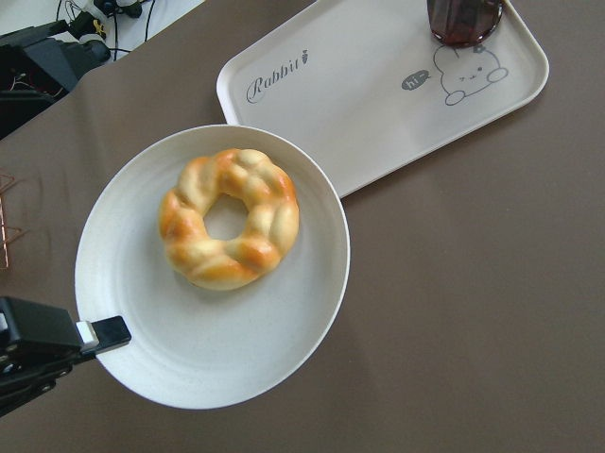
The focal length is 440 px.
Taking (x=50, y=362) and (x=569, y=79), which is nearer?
(x=50, y=362)

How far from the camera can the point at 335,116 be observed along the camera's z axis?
46.4cm

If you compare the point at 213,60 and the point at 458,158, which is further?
the point at 213,60

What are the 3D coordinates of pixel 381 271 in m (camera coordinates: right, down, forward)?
(0.074, 0.044, 0.418)

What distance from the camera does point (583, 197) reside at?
361 mm

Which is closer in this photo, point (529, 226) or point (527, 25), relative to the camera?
point (529, 226)

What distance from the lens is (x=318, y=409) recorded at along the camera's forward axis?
42.0cm

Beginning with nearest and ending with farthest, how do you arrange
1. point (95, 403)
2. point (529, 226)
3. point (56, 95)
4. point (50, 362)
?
point (50, 362) < point (529, 226) < point (95, 403) < point (56, 95)

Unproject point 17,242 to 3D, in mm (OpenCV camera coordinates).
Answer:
(-421, 25, 642)

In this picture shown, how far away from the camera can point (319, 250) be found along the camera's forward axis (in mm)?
306

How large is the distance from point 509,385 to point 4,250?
68.5cm

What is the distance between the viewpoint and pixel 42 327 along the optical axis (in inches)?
9.13

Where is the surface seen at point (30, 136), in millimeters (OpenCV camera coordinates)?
(-419, -137, 669)

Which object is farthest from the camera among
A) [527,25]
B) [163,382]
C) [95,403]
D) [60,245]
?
[60,245]

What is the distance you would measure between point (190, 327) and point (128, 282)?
0.059 m

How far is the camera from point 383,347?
405 mm

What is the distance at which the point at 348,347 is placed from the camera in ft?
1.372

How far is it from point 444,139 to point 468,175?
0.041 metres

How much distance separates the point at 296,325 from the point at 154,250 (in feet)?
0.409

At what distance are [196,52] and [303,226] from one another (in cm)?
36.0

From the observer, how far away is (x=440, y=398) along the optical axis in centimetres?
37.9

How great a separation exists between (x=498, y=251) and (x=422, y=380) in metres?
0.132

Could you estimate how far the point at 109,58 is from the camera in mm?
776
